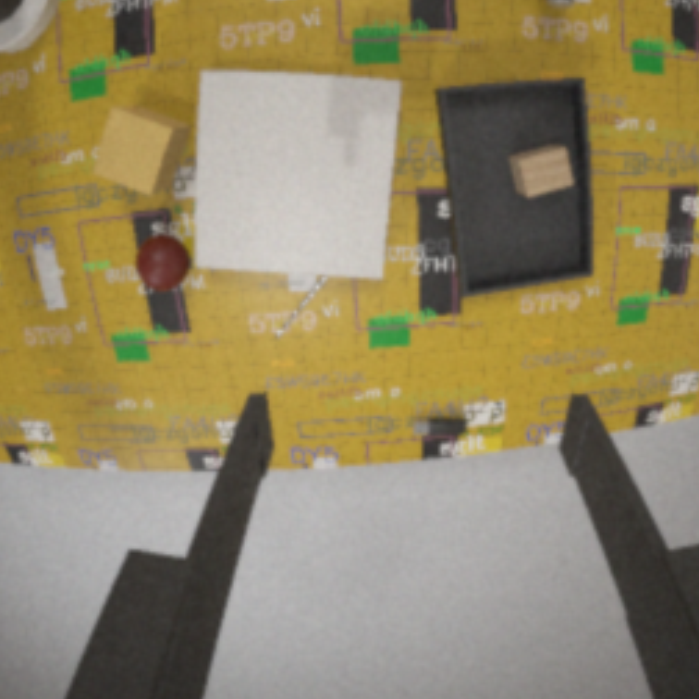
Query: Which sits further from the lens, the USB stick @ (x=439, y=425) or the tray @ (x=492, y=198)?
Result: The USB stick sits farther back.
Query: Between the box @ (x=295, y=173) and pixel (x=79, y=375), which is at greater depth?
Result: I think pixel (x=79, y=375).
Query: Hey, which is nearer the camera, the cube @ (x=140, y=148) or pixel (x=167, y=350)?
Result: I'd say the cube @ (x=140, y=148).
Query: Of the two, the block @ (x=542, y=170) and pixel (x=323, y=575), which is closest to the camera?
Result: The block @ (x=542, y=170).
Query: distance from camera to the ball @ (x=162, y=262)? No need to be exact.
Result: I'd estimate 32 cm.
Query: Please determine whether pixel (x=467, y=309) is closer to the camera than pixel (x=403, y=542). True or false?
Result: true
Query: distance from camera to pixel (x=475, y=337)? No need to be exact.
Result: Close to 39 cm.
